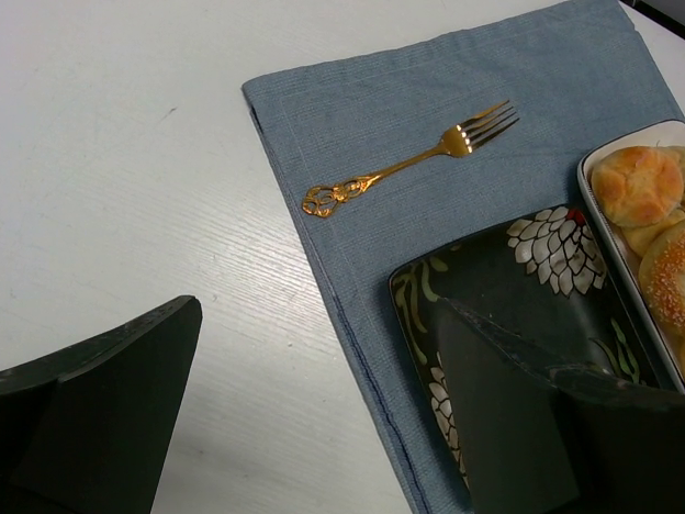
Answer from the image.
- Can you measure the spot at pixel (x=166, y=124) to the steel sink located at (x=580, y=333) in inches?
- No steel sink in this image
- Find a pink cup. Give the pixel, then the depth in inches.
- Pink cup not visible
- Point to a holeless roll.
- (x=638, y=183)
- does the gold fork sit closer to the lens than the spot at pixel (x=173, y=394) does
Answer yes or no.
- No
